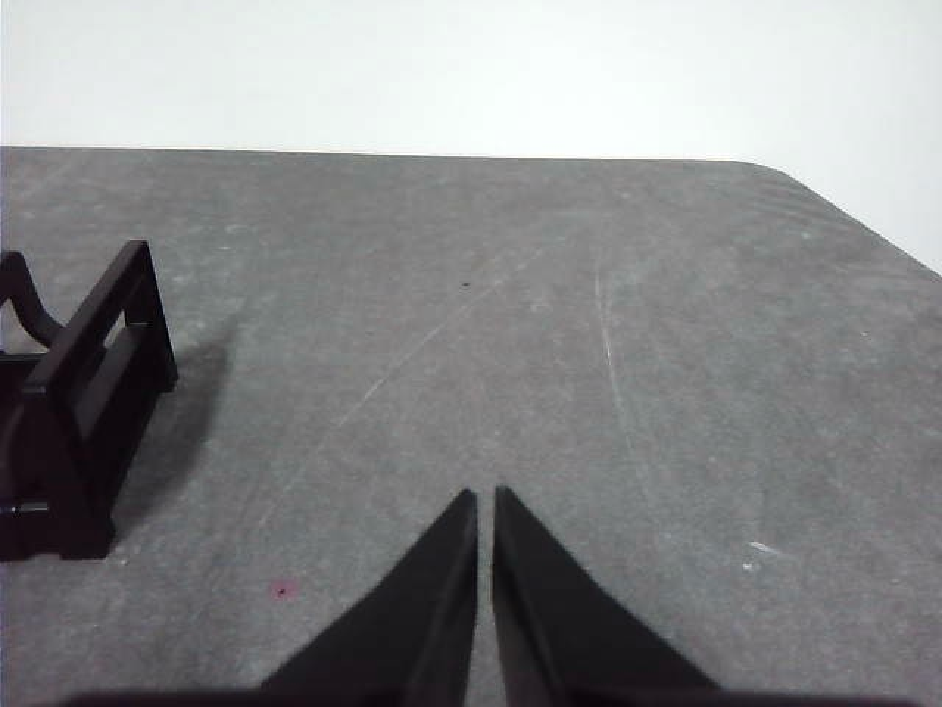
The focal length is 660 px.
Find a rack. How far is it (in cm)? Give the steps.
Location: (74, 414)
Edges: (89, 293), (89, 558)
Size in pixels = 558 - 293 = 265 px
Physical size: about 10.1 cm
Depth = focal length * physical size / size in pixels = 660 * 10.1 / 265 = 25.2 cm
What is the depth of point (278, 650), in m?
0.225
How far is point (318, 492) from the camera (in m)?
0.286
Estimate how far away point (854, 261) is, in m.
0.533
